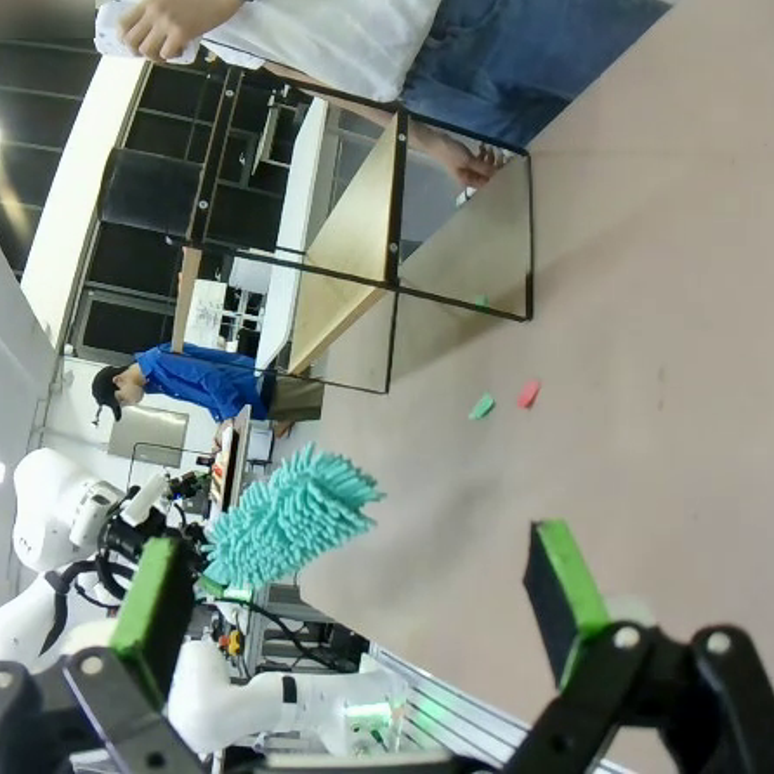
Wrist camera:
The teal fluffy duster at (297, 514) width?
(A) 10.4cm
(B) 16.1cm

A

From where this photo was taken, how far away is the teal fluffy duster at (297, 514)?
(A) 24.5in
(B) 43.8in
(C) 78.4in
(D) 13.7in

A

